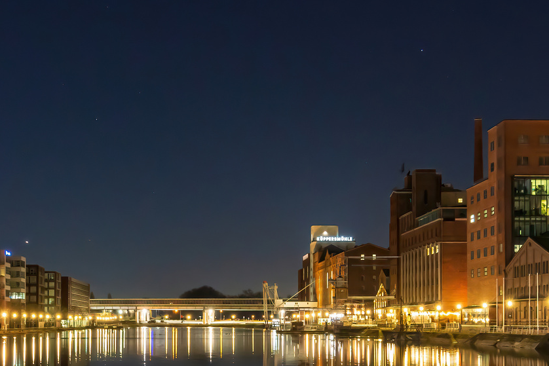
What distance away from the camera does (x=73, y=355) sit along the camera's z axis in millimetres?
69061

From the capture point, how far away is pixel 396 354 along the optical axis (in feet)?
245

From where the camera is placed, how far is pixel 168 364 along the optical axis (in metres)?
59.8

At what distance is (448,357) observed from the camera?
6720cm

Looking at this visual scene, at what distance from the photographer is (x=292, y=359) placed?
219ft

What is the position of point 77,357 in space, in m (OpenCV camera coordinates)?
(-16.78, 14.89, 66.86)

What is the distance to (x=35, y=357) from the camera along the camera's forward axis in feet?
213

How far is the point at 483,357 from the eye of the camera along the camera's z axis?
67.2 m

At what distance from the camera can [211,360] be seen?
65983 mm

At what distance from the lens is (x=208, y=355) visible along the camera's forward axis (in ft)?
248

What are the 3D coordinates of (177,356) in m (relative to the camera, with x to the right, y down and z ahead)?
(-8.89, 15.94, 72.73)

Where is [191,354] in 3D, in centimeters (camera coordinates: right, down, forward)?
(-799, 1663, 7688)
